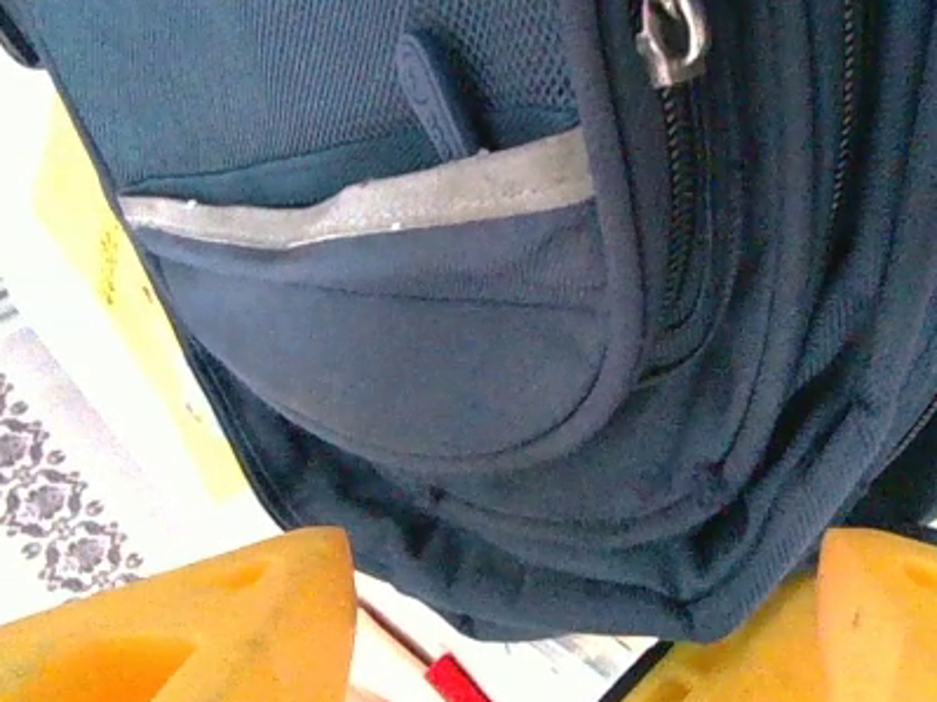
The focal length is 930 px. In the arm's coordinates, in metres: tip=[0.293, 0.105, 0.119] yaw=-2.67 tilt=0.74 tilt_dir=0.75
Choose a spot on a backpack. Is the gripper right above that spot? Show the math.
Backpack: pixel (592, 64)
Spot straight below the gripper: (809, 343)
Gap right in the picture ≈ -0.029 m
Gap up in the picture ≈ 0.034 m
Picture right, in the arm's axes = (cos(yaw), sin(yaw)) = (cos(-2.67), sin(-2.67)) = (-0.891, -0.454)
Picture up, in the arm's axes = (-sin(yaw), cos(yaw)) = (0.454, -0.891)
Move = gap right × picture right + gap up × picture up = -0.029 × (-0.891, -0.454) + 0.034 × (0.454, -0.891) = (0.041, -0.017) m
Target = tip + move = (0.293, 0.105) + (0.041, -0.017) = (0.334, 0.088) m
Distance to move = √(0.041² + (-0.017)²) = 0.044 m
Lined up (within 0.02 m)? 0.044 ≥ 0.02, so no
